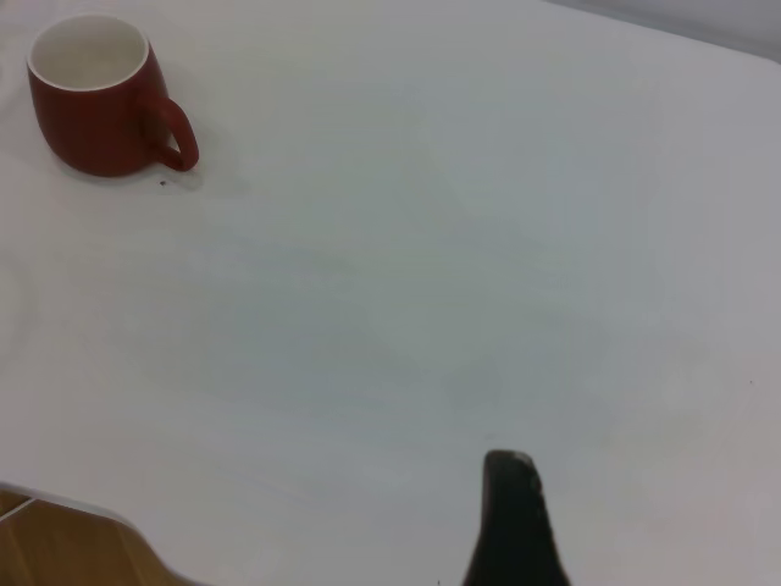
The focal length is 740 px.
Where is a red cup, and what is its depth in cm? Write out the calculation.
Pixel: (92, 116)
Endpoints: (44, 135), (162, 76)
Size in pixels = sqrt((162 - 44)^2 + (135 - 76)^2) = 132 px
True size ≈ 9.4 cm
Depth = focal length * true size / size in pixels = 740 * 9.4 / 132 = 52.7 cm
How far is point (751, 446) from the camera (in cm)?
50.2
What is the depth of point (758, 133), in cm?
65.5
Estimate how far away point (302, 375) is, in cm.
50.0
